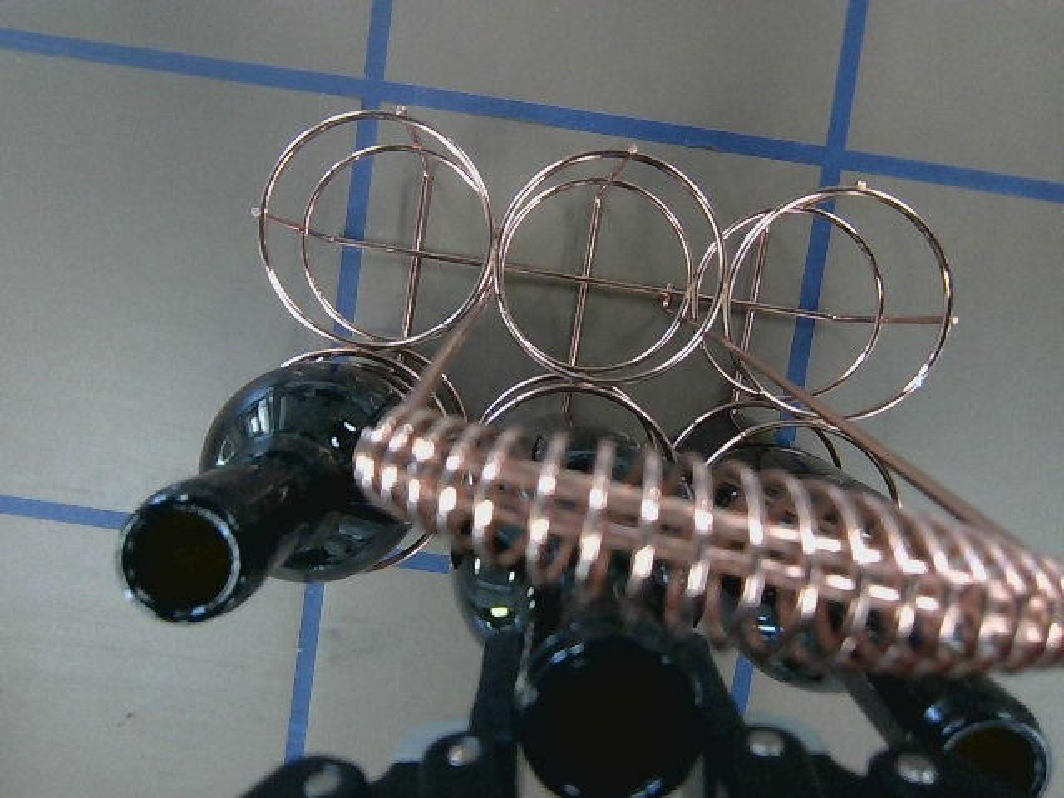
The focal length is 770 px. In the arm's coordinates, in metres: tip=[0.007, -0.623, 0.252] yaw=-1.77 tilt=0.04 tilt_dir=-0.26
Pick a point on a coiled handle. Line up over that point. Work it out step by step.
Coiled handle: pixel (717, 531)
Going straight down, the gripper lands at: (594, 682)
Error right in the picture: about 0.007 m
Error up in the picture: about 0.050 m
Picture right, in the arm's axes = (cos(yaw), sin(yaw)) = (cos(-1.77), sin(-1.77)) = (-0.198, -0.980)
Picture up, in the arm's axes = (-sin(yaw), cos(yaw)) = (0.980, -0.198)
Move = error right * picture right + error up * picture up = 0.007 * (-0.198, -0.980) + 0.050 * (0.980, -0.198) = (0.048, -0.017) m
Goal = tip + move = (0.007, -0.623) + (0.048, -0.017) = (0.055, -0.640) m
Length of the move = sqrt(0.048^2 + (-0.017)^2) = 0.051 m
Already lined up (within 0.02 m)? 0.051 >= 0.02, so no
